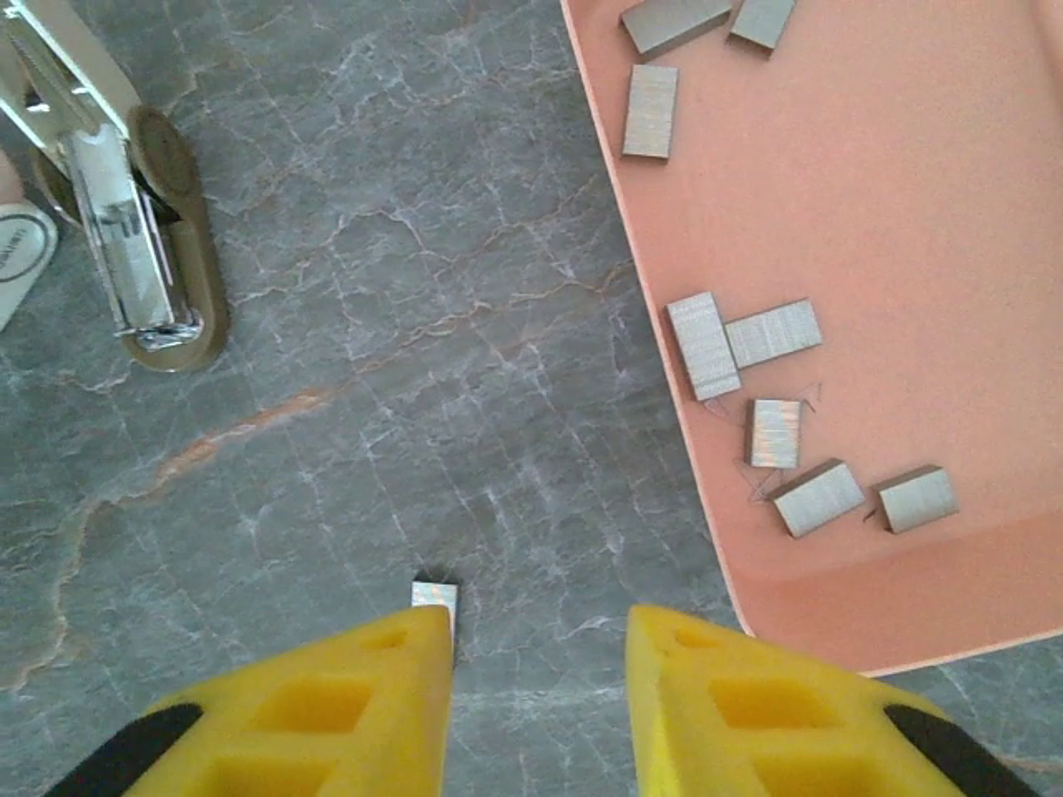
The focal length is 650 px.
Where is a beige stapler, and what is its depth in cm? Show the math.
Location: (117, 170)
Edge pixels: (55, 207), (184, 140)
Span in pixels = √((184 − 55)² + (207 − 140)²) = 145 px
Actual span ≈ 3.5 cm
Distance = focal length × actual span / span in pixels = 650 × 3.5 / 145 = 15.7 cm
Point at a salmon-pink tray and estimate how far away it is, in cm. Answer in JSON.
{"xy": [869, 173], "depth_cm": 17.2}
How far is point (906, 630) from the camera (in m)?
0.147
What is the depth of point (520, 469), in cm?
17.7
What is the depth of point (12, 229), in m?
0.182
